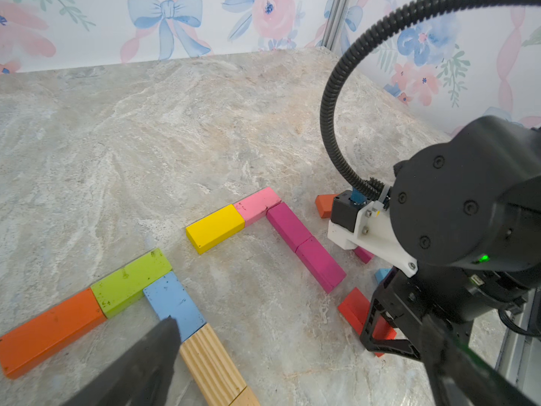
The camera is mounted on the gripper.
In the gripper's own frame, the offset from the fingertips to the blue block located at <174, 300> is 11 centimeters to the left, 10 centimeters down and 10 centimeters forward.
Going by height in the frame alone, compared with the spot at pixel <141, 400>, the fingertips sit higher.
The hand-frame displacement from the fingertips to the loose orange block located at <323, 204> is 3 centimeters to the right, 9 centimeters down and 24 centimeters forward.
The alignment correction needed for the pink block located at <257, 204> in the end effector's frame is 6 centimeters to the left and 8 centimeters down.
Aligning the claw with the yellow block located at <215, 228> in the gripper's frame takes 10 centimeters to the left and 8 centimeters down.
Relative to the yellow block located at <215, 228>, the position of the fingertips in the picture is lower.
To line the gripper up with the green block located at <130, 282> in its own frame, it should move 15 centimeters to the left and 9 centimeters down.
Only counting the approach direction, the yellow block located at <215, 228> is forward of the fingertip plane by 17 centimeters.
